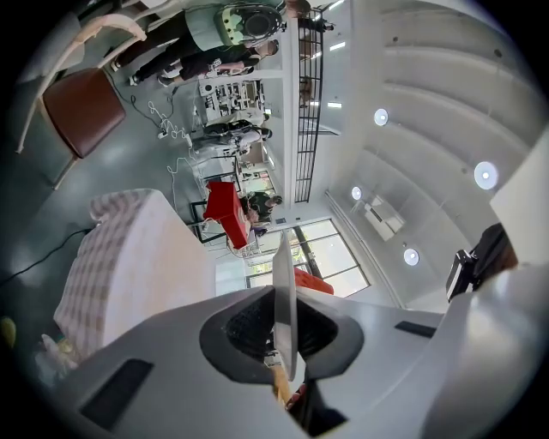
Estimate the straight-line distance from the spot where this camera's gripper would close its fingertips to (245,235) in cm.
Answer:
195.2

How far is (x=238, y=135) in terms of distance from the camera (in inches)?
84.55

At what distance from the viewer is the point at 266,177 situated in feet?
26.282

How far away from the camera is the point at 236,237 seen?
1.756 m

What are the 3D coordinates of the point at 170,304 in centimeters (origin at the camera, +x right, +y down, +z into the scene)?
(-37.0, 29.6, 32.8)

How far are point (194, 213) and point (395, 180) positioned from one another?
602.7cm

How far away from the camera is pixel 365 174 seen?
484.0 cm

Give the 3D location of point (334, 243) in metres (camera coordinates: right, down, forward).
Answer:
(2.494, 1.012, 5.184)

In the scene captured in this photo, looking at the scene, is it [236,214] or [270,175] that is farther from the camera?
[270,175]

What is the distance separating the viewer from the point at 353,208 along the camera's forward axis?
508.3 cm

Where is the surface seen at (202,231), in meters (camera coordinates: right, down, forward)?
(-1.245, 0.186, 2.028)

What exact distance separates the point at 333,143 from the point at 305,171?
162.2 centimetres

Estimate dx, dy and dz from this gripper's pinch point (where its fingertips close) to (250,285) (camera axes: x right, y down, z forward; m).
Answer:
(-0.902, 2.246, 4.146)

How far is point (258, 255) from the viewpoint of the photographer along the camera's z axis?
4805 mm

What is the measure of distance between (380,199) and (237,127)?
15.571 ft

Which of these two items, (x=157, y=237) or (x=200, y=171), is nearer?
(x=157, y=237)

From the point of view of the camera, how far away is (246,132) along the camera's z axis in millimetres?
2162

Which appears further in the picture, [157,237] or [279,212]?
[279,212]

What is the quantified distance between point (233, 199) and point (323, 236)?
15.503ft

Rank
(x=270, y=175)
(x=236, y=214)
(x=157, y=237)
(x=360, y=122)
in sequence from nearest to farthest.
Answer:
(x=157, y=237) → (x=236, y=214) → (x=360, y=122) → (x=270, y=175)

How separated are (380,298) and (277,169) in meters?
6.710

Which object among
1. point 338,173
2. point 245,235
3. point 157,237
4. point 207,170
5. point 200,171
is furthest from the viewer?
point 338,173

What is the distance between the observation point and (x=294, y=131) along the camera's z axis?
3787 mm

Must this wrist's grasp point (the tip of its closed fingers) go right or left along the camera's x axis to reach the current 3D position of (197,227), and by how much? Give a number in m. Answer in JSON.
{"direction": "left", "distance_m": 1.242}

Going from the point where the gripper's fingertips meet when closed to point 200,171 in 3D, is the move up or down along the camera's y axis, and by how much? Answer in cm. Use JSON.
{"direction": "up", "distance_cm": 105.6}

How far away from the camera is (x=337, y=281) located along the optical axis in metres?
4.165

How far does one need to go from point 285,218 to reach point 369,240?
362.7 cm
